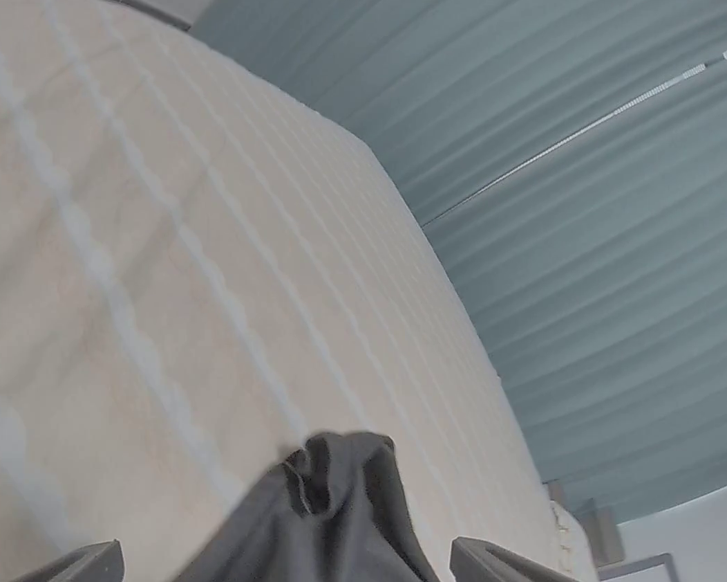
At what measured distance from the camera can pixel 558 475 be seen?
4.852 feet

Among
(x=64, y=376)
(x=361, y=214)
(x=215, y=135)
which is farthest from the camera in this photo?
(x=361, y=214)

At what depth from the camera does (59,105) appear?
17.9 centimetres

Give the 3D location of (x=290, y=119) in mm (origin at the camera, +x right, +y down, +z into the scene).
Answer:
(-119, -312, 624)

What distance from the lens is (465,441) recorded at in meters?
0.52

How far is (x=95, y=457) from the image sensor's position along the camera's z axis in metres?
0.10

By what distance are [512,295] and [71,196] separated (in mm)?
1502

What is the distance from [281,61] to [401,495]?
74.41 inches

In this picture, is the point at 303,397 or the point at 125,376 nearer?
the point at 125,376

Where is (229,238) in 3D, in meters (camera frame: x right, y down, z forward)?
(-0.099, -0.042, 0.261)

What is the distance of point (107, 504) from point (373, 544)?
0.607 feet

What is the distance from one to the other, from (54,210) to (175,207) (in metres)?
0.09

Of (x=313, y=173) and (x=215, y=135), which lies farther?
(x=313, y=173)

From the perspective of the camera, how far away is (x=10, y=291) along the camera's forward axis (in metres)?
0.10

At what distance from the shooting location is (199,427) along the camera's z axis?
0.15m

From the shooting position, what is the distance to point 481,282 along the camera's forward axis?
148.5 centimetres

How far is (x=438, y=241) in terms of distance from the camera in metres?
1.51

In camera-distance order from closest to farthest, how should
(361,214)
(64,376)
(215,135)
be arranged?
1. (64,376)
2. (215,135)
3. (361,214)

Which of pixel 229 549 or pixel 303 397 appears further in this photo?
pixel 303 397

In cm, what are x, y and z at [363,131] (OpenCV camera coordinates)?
(1.5, -68.3, 153.8)

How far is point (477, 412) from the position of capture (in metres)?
0.67

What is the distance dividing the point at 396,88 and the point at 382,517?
1604 millimetres

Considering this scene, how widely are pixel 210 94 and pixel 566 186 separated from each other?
1.34 m
